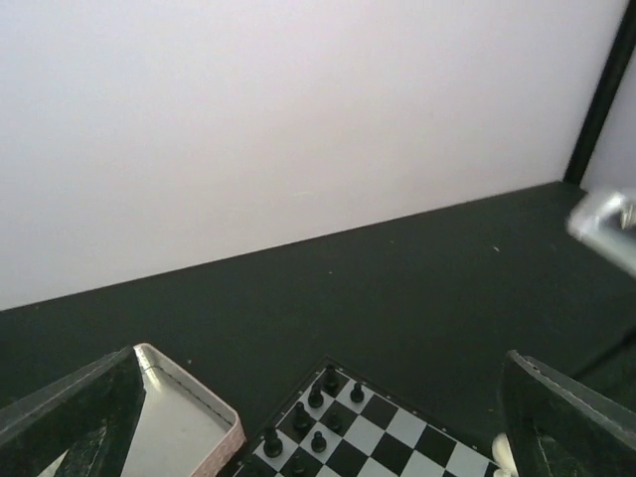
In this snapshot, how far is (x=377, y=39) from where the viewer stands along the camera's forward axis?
0.584 meters

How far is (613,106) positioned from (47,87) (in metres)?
0.997

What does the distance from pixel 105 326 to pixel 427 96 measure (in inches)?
24.71

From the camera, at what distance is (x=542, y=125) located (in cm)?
79.7

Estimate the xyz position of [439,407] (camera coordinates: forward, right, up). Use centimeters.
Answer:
(43.4, 13.4, -18.6)

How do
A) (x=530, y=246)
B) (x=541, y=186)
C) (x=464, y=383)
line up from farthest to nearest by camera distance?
(x=541, y=186) > (x=530, y=246) > (x=464, y=383)

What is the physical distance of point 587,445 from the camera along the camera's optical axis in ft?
0.212

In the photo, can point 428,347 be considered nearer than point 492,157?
Yes

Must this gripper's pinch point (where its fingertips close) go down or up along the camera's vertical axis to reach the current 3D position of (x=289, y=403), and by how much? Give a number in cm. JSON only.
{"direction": "down", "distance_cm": 14.6}

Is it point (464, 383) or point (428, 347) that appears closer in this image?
point (464, 383)

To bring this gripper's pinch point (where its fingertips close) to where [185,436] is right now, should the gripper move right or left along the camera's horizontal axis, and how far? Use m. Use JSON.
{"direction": "left", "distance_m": 0.145}

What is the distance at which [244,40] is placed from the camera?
0.523m

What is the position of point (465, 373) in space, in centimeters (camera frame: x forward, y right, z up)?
(47.0, 17.7, -15.9)

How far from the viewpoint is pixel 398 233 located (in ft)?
2.380

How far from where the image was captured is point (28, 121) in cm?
49.0

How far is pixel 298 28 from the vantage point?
53.8 cm

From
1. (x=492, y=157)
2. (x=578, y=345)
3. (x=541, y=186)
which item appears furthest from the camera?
(x=541, y=186)

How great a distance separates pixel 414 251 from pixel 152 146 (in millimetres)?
449

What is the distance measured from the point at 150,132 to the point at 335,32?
300 millimetres

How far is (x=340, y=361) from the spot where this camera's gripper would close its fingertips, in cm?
41.3

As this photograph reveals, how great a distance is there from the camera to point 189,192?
61.6cm

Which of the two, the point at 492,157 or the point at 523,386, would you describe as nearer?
the point at 523,386

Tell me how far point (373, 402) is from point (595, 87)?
2.606 ft

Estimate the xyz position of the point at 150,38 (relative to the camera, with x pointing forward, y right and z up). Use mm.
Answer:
(485, -213, 255)

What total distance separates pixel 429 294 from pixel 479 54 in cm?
41.7

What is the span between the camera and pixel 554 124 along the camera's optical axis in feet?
2.649

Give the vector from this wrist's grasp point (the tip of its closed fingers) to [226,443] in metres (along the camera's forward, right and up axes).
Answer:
(0.274, -0.090, -0.160)
